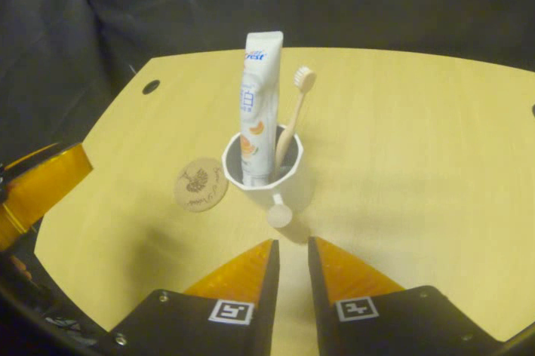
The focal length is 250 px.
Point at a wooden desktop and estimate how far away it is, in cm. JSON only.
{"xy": [450, 170], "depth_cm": 25.0}
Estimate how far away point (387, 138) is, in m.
0.31
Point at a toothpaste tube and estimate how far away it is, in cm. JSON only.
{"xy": [259, 96], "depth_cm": 17.9}
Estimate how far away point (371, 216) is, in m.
0.25
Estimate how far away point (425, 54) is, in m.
0.39
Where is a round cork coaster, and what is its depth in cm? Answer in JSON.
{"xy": [201, 184], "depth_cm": 32.0}
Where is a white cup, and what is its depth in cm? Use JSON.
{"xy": [296, 179], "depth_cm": 20.2}
